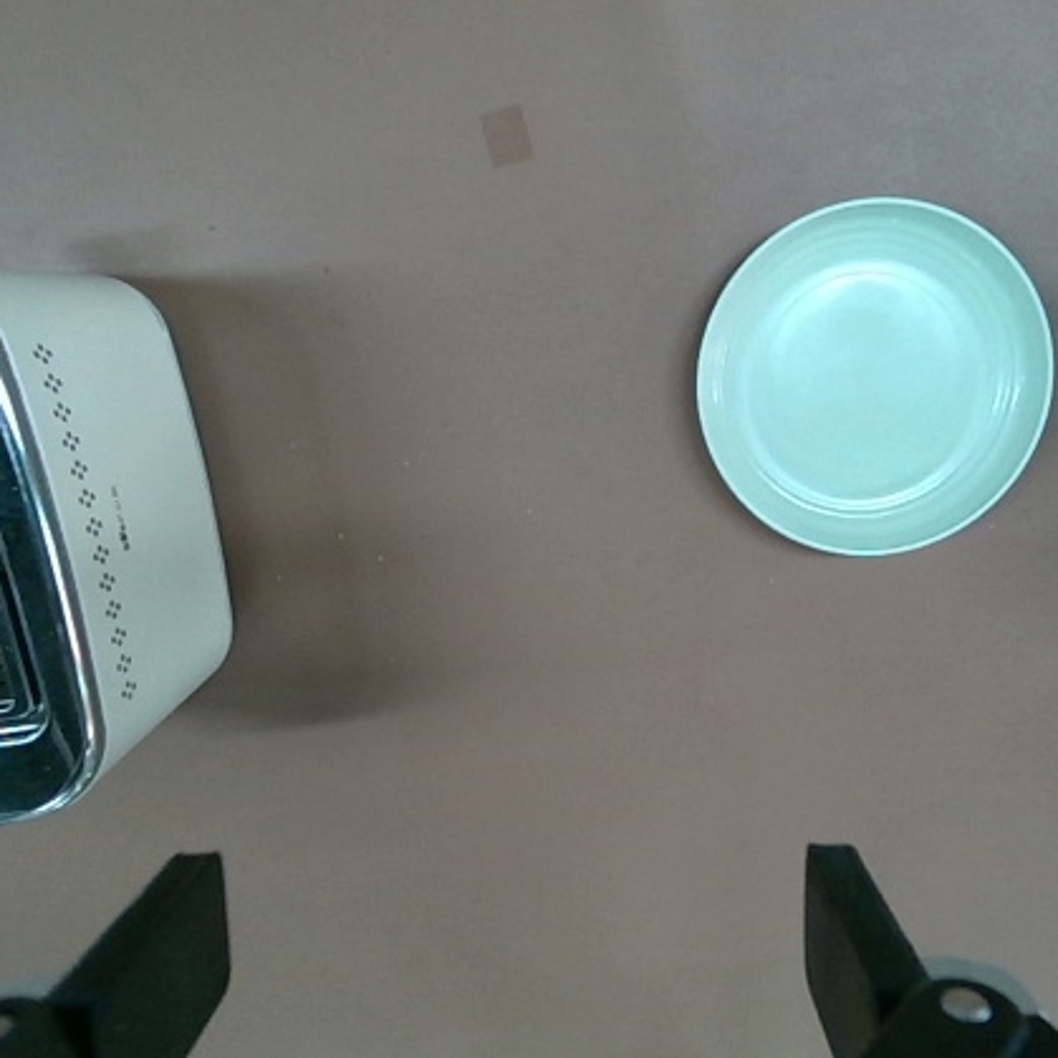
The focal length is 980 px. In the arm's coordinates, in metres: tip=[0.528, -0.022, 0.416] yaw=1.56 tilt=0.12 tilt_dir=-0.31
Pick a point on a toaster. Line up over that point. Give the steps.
Toaster: at (1, 420)
Going straight down, the gripper lands at: (590, 460)
Gap right in the image ≈ -0.238 m
Gap up in the image ≈ 0.050 m
Image right, in the arm's axes = (cos(yaw), sin(yaw)) = (cos(1.56), sin(1.56)) = (0.011, 1.000)
Image up, in the arm's axes = (-sin(yaw), cos(yaw)) = (-1.000, 0.011)
Move = gap right * image right + gap up * image up = -0.238 * (0.011, 1.000) + 0.050 * (-1.000, 0.011) = (-0.053, -0.237) m
Target = tip + move = (0.528, -0.022) + (-0.053, -0.237) = (0.475, -0.259) m
Length of the move = sqrt((-0.053)^2 + (-0.237)^2) = 0.243 m
Lined up to begin with (within 0.02 m)? 0.243 >= 0.02, so no
